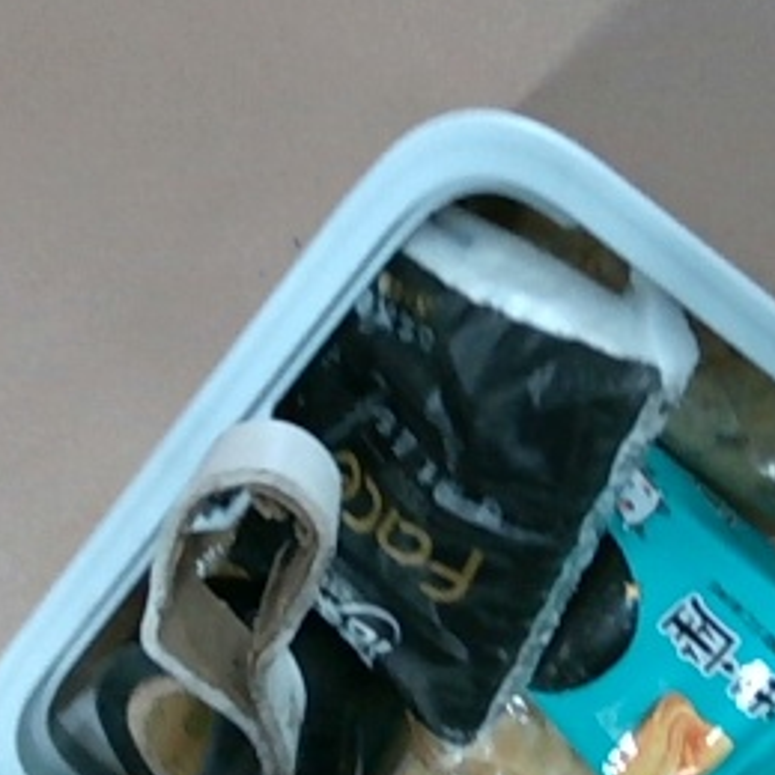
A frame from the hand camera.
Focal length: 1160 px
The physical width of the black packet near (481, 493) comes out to 5 cm.
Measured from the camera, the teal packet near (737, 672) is 19 cm away.
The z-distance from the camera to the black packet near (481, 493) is 17 cm.
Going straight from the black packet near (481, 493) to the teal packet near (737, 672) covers 6 cm.
